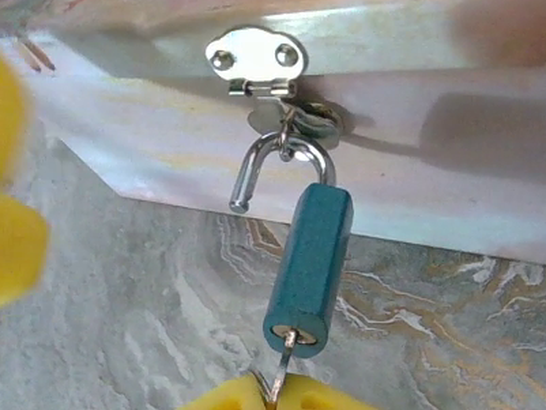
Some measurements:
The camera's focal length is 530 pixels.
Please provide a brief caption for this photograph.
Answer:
Open teal padlock hanging from a metal hasp
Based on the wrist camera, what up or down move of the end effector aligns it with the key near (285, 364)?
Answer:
You need 1.1 cm up.
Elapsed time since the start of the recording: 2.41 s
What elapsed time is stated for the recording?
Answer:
2.41 s
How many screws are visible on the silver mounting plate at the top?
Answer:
Two screws
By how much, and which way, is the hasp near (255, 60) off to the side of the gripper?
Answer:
Maybe 0.3 cm left.
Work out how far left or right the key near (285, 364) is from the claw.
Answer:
About 0.2 cm right.
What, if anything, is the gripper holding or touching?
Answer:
The yellow gripper is holding a key inserted in the padlock.
